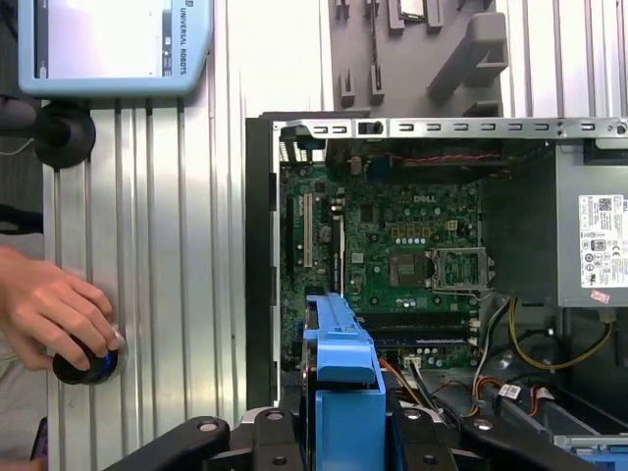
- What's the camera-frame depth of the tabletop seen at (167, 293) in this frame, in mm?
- 484 millimeters
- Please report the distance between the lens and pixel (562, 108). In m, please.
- 0.486 meters
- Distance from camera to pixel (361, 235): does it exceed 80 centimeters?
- nope
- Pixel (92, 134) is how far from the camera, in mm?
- 485 millimeters
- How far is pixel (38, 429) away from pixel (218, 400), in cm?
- 37.9 centimeters
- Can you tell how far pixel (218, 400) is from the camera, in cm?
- 48.0 centimeters
